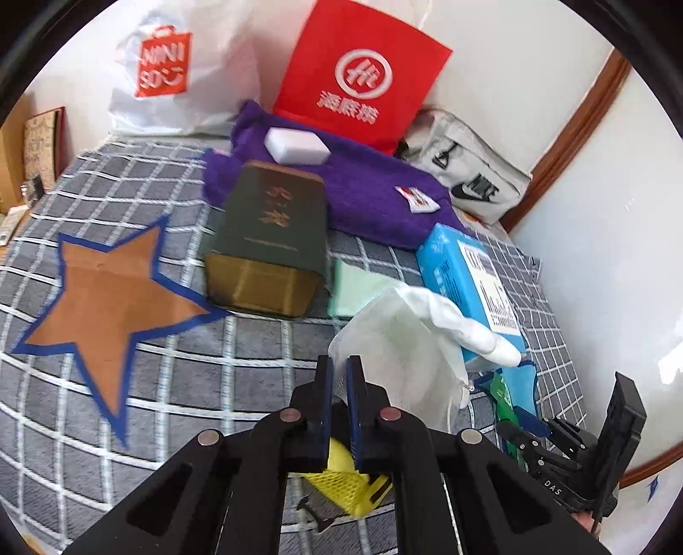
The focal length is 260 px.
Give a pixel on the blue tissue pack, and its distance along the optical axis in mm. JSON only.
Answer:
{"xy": [465, 273], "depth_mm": 242}

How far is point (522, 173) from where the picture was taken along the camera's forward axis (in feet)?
1.490

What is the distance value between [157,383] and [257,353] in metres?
0.076

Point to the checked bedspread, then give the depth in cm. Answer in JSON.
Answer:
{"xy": [179, 367], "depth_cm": 14.8}

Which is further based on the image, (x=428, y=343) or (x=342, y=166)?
(x=342, y=166)

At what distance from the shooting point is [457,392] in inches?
6.71

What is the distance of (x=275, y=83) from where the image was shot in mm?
316

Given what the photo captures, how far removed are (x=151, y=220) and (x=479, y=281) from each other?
0.333m

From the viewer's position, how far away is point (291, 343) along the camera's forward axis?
0.632ft

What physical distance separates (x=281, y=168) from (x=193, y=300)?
0.444 ft

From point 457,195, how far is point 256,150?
0.394 m

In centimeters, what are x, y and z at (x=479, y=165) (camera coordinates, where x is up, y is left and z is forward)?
(26.2, -28.3, 42.1)

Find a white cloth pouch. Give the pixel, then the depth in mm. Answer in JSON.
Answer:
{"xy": [397, 354], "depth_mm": 161}

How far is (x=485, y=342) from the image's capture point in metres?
0.173

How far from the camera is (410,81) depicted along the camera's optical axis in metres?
0.300

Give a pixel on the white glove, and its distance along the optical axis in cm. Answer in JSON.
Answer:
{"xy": [465, 325], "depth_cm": 17.8}

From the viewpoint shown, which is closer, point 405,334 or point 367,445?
point 367,445

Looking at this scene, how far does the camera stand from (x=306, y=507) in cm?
12.8

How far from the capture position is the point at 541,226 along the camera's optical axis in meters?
0.587

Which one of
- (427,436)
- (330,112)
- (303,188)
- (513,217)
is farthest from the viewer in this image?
(513,217)

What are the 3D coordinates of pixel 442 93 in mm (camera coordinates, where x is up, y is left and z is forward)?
(439, -228, 406)
